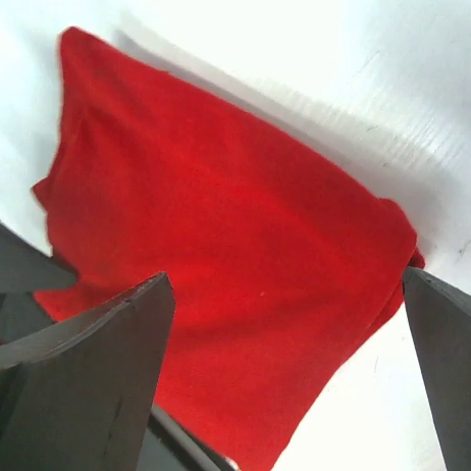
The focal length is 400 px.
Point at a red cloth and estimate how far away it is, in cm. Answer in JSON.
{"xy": [284, 259], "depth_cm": 23.3}
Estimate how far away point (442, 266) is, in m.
0.214
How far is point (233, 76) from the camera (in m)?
0.245
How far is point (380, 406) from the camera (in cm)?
24.3
